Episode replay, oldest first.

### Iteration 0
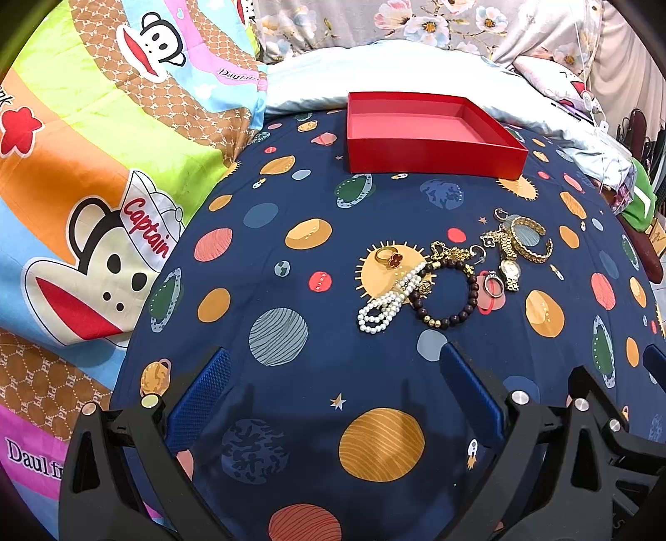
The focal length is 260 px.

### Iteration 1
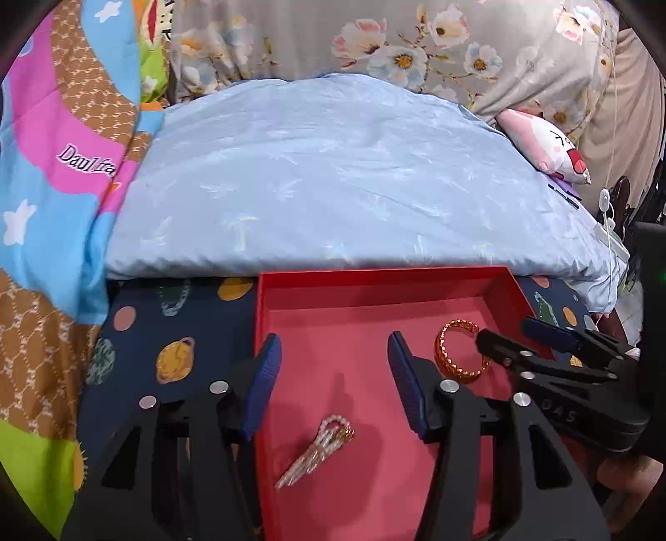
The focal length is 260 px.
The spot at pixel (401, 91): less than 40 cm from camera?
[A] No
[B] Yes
A
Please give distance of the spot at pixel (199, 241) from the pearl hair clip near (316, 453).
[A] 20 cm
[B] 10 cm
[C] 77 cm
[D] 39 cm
A
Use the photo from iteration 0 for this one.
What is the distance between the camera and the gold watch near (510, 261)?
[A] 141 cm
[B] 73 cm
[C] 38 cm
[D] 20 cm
D
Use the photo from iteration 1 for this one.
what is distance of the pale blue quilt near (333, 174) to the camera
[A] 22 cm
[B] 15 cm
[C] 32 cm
C
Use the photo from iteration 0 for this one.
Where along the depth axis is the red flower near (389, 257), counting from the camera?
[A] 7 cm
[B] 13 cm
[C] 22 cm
C
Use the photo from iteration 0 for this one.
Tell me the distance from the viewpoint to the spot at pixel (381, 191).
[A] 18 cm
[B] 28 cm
B
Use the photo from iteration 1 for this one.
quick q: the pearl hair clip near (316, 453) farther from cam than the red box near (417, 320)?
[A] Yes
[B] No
B
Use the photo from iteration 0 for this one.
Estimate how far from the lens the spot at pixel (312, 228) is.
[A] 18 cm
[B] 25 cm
B
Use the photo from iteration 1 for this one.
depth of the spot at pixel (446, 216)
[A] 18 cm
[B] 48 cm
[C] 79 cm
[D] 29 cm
D
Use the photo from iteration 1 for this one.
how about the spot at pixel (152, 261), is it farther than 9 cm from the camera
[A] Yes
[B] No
A
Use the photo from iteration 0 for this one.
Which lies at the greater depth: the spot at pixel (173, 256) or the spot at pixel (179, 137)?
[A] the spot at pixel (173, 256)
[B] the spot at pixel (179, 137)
B
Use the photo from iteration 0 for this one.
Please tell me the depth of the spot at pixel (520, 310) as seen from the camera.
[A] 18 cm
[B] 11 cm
A
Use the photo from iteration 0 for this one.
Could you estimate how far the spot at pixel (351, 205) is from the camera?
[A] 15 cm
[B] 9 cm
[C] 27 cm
C
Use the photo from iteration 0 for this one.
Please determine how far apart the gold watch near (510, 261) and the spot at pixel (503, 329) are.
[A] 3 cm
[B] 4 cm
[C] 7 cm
C
